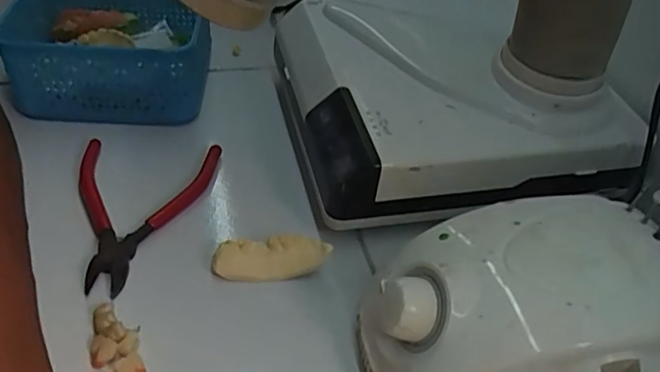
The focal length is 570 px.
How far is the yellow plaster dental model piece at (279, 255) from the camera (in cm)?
32.1
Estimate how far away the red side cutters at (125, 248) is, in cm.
34.1
